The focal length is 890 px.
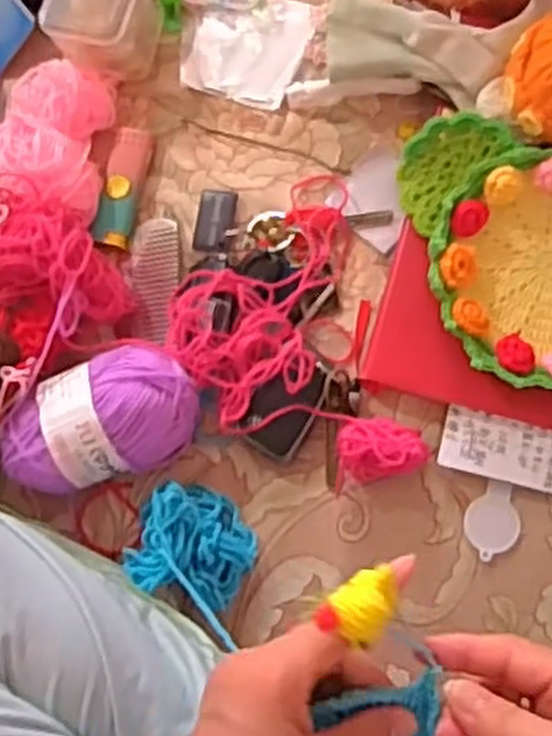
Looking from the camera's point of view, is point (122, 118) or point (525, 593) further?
point (122, 118)

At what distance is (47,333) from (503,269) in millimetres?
276

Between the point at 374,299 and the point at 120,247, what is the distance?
0.169 metres

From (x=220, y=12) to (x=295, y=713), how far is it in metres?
0.450

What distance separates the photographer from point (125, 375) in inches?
20.05

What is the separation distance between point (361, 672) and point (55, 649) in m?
0.158

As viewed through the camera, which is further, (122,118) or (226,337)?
(122,118)

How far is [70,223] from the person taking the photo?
54.0 centimetres

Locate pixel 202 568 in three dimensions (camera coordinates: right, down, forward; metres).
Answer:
(-0.042, 0.114, 0.516)

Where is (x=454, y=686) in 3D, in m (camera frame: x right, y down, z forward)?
(0.076, 0.134, 0.379)

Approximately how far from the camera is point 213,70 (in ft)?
1.904

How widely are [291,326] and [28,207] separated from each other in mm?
174

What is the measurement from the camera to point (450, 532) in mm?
533

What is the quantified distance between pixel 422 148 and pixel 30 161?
0.798ft

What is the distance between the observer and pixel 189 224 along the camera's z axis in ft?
1.912

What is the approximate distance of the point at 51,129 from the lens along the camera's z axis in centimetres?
55.7

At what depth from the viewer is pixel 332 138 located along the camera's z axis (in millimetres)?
578

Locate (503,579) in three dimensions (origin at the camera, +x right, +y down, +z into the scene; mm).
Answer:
(135, 124, 526)

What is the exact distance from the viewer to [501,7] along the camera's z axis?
1.819 feet

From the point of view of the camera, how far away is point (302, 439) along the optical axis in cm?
54.9
